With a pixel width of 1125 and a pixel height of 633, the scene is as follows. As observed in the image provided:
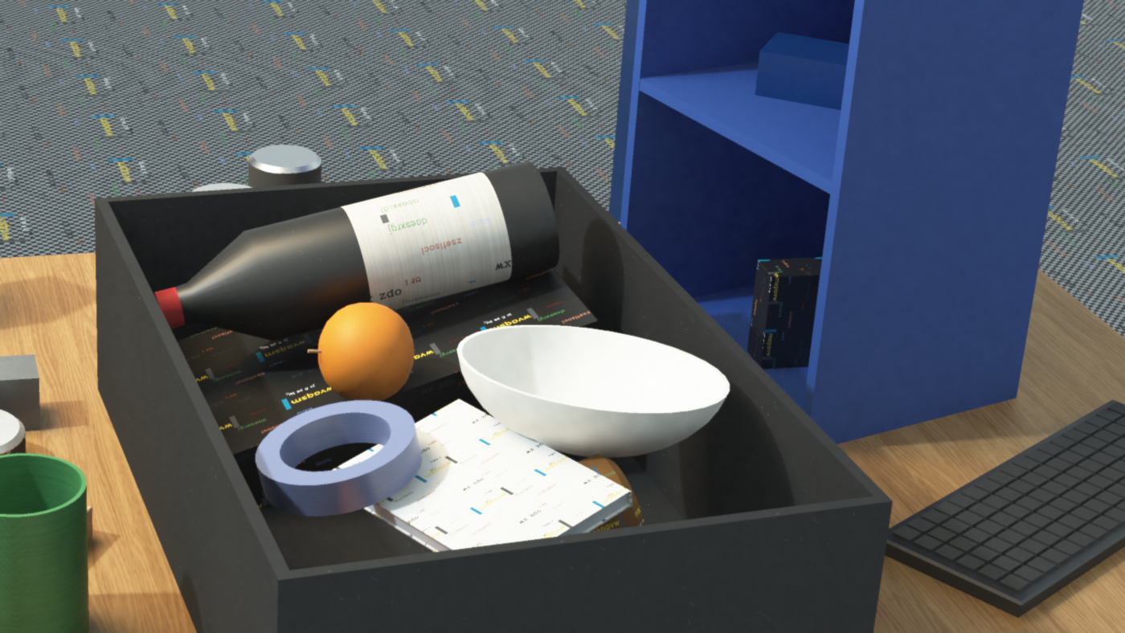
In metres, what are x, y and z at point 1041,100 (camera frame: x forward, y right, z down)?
(1.865, 0.391, -0.176)

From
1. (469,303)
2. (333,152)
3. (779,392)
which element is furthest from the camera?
(333,152)

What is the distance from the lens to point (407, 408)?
1.726 metres

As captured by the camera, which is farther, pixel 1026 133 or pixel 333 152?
pixel 333 152

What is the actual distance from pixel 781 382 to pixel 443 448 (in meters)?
0.497

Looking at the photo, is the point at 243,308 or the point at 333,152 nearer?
the point at 243,308

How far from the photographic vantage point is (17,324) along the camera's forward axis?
1.989m

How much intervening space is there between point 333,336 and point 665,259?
1.600ft

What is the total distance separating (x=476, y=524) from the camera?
1470mm

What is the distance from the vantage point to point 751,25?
2030 millimetres

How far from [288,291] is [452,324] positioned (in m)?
0.137

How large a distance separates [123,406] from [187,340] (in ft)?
0.322

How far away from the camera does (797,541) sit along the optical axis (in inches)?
56.59

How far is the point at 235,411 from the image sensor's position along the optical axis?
174.0 centimetres

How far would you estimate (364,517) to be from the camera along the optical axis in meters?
1.720

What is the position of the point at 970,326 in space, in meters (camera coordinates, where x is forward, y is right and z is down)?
(1.925, 0.344, 0.008)

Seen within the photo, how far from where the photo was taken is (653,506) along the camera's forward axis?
69.56 inches

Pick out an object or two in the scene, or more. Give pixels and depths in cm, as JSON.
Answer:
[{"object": "book", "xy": [492, 486], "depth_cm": 150.6}]
